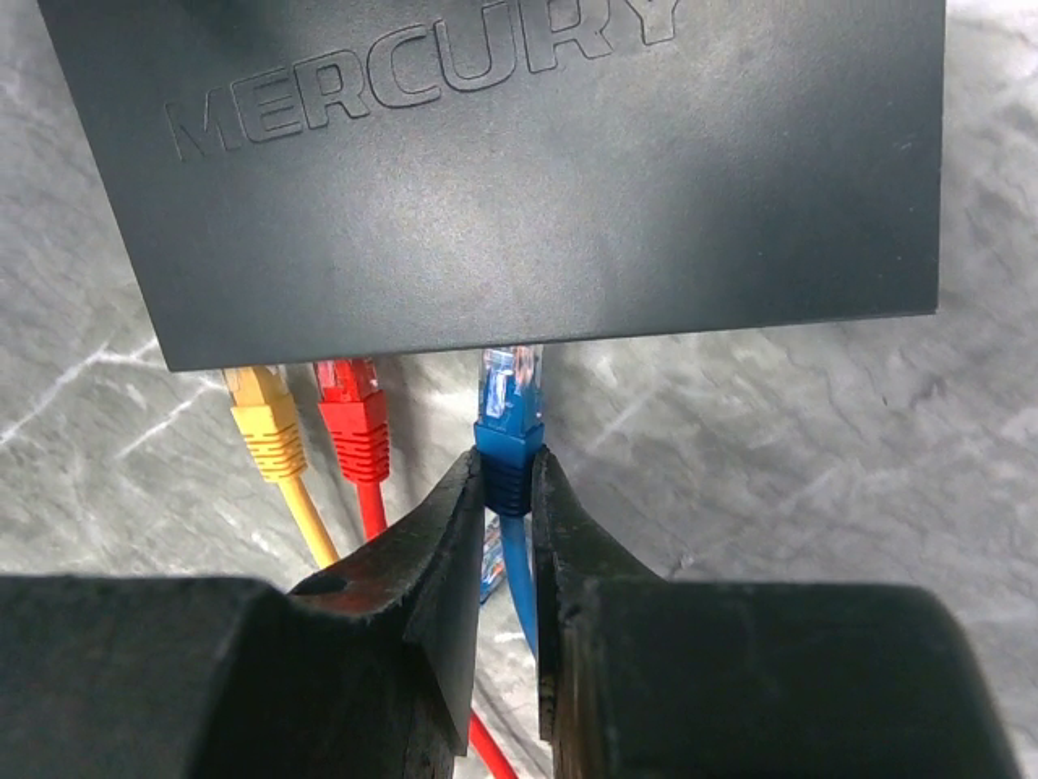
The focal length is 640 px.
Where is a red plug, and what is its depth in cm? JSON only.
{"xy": [351, 404], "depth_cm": 14.5}
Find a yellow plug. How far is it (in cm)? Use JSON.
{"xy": [265, 406], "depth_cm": 15.6}
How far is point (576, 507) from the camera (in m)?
0.106
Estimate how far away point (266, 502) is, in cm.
19.6
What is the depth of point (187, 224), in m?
0.128
